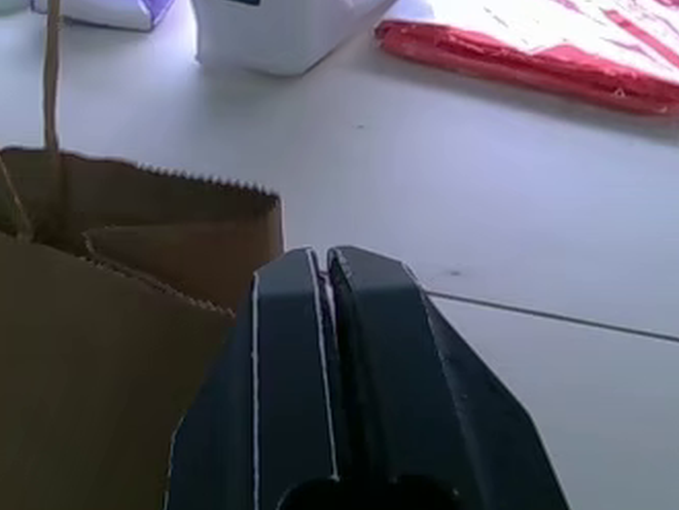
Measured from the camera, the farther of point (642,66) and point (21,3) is point (21,3).
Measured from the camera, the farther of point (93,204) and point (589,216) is point (589,216).
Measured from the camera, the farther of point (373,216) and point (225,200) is point (373,216).
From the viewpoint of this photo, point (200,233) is 0.17 m away.
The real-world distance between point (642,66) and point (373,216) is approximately 0.21 m.
